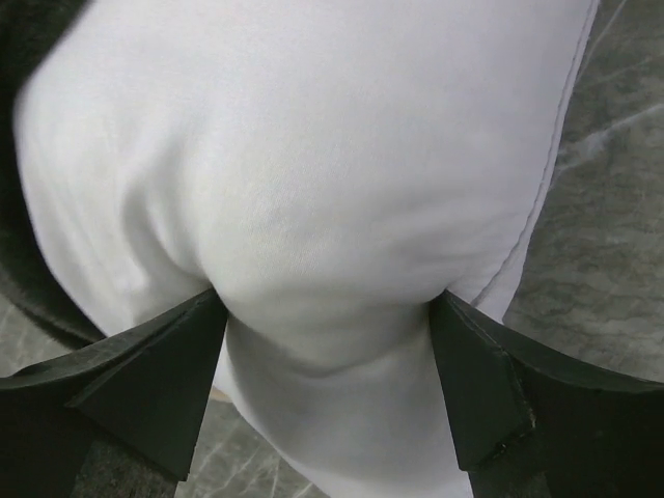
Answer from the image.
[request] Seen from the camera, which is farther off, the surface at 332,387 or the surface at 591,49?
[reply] The surface at 591,49 is deeper.
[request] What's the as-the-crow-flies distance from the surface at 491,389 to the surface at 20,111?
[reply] Estimated: 17.2 cm.
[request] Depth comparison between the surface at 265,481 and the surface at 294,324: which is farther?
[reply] The surface at 265,481 is deeper.
